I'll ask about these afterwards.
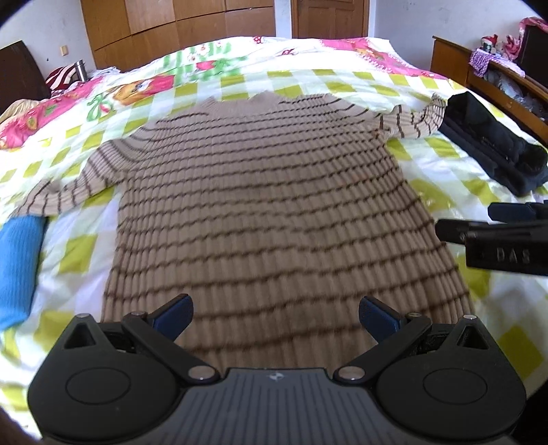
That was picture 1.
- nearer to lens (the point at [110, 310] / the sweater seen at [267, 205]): The point at [110, 310].
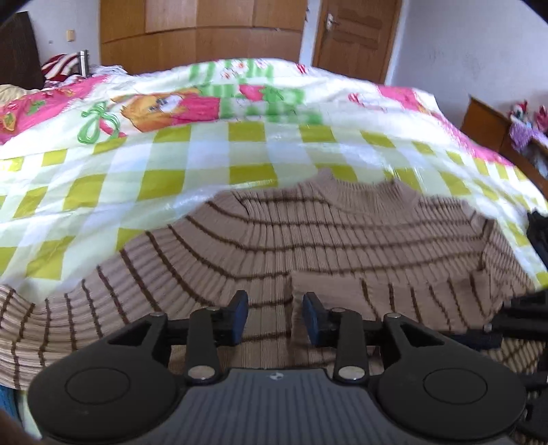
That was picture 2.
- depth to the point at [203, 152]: 32.1 centimetres.
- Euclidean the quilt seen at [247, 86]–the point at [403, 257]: 55.3 centimetres.
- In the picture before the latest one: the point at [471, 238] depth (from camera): 13.5 centimetres.
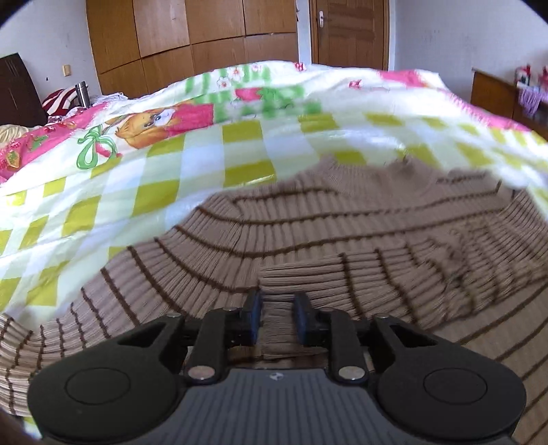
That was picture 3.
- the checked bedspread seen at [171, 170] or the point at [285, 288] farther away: The checked bedspread seen at [171, 170].
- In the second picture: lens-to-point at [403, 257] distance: 23.4 centimetres.
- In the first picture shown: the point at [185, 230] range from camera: 24.4 centimetres.
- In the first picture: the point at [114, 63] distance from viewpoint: 153.3 centimetres.
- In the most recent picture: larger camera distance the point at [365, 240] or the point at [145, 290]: The point at [365, 240].
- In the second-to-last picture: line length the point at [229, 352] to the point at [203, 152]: 26.1 centimetres.
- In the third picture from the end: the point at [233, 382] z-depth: 5.5 centimetres.
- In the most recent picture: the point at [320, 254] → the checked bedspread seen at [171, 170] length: 21.7 centimetres.
